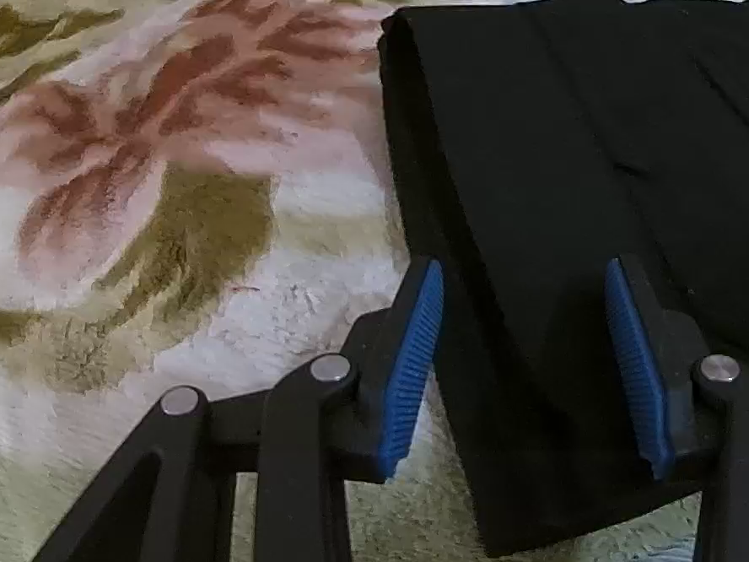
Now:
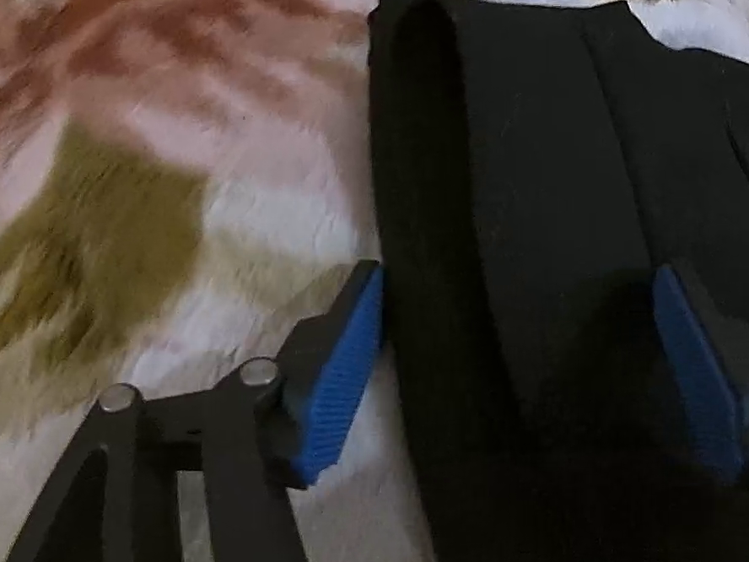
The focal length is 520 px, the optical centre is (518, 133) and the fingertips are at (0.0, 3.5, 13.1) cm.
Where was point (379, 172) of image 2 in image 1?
[394, 151]
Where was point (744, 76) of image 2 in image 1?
[712, 12]
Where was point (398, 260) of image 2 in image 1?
[411, 211]
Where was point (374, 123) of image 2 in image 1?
[387, 118]
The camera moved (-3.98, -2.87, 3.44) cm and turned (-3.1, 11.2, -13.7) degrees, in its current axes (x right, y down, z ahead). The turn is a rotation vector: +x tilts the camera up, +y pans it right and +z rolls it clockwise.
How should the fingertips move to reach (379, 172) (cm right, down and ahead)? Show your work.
In image 1: (394, 151)
Lens distortion: small
With the camera's turn undone = (394, 151) rotated by (3.1, -11.2, 13.7) degrees = (283, 79)
Shift in x = 283 - 379 = -96 px
Pixels from centre = 283 - 518 = -235 px
Depth = (focal length * move right - pixels from centre * move ahead) / shift = (520 * (-3.98) - (-235) * 3.44) / (-96) = (-2069.6 - (-808.4)) / (-96) = -1261.2 / (-96) = 13.1 cm
Right of the camera = (x - centre x) * depth / focal length = (379 - 518) * 13.1 / 520 = -3.5 cm
Down from the camera = (y - centre y) * depth / focal length = (172 - 133) * 13.1 / 520 = 1.0 cm
Offset = (right, down, depth) - fingertips = (-3.5, 1.0, 13.1) - (0.0, 3.5, 13.1) = (-3.5, -2.5, 0.0) cm
Would closing now pinch that exact spot? no
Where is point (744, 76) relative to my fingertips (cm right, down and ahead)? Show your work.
In image 1: (712, 12)
Lens distortion: significant, but it mostly cancels in the depth
With the camera's turn undone = (712, 12) rotated by (3.1, -11.2, 13.7) degrees = (630, 26)
Shift in x = 630 - 744 = -114 px
Pixels from centre = 630 - 518 = 112 px
Depth = (focal length * move right - pixels from centre * move ahead) / shift = (520 * (-3.98) - 112 * 3.44) / (-114) = (-2069.6 - 385.28) / (-114) = -2454.88 / (-114) = 21.5 cm
Right of the camera ~ 10.1 cm
Down from the camera ~ -2.6 cm
Offset = (right, down, depth) - fingertips = (10.1, -2.6, 21.5) - (0.0, 3.5, 13.1) = (10.1, -6.1, 8.4) cm
Would closing now pinch that exact spot? no
